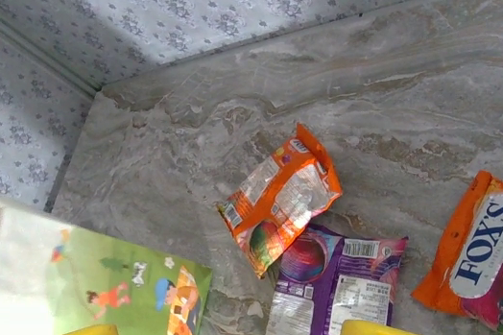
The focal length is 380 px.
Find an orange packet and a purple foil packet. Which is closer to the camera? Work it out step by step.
Orange packet: at (294, 185), depth ≈ 42.1 cm
Purple foil packet: at (336, 278), depth ≈ 37.1 cm
Compare the depths: 37.1 < 42.1
Closer to the camera: purple foil packet
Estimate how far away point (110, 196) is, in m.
0.685
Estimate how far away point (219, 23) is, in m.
0.630
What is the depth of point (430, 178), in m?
0.388
